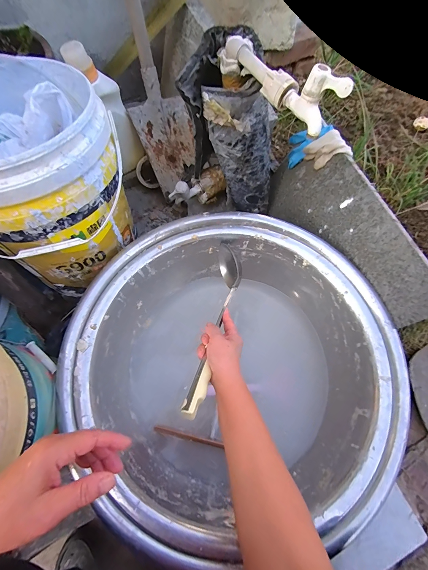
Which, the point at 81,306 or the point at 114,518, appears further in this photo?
the point at 81,306

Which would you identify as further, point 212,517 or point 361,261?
point 361,261

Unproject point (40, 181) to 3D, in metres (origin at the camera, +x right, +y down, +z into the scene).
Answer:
(-0.242, -0.144, 0.361)

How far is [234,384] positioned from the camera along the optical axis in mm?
360

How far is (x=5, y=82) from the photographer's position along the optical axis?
0.47m

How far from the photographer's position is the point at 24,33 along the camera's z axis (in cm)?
58.0

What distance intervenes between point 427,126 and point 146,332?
3.453 feet

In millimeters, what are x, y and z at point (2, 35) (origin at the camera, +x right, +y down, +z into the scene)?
(-494, -583, 604)

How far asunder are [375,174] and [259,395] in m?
0.64

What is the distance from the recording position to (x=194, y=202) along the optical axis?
2.492 ft

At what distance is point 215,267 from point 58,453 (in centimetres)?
50.1

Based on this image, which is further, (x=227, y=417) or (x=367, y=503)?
(x=367, y=503)

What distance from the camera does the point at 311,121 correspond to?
366 millimetres

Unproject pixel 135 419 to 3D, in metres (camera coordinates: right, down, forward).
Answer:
(-0.168, 0.286, 0.551)

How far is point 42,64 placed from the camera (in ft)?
1.48

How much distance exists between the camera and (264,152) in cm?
56.8

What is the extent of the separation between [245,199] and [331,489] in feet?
1.95

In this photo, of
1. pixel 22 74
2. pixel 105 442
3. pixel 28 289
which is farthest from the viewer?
pixel 28 289

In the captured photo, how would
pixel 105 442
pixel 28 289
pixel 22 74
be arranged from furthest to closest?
pixel 28 289 → pixel 22 74 → pixel 105 442

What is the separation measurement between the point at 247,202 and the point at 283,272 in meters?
0.22

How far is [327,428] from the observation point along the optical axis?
522 mm

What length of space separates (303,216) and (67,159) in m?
0.51

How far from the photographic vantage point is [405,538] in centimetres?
51.9
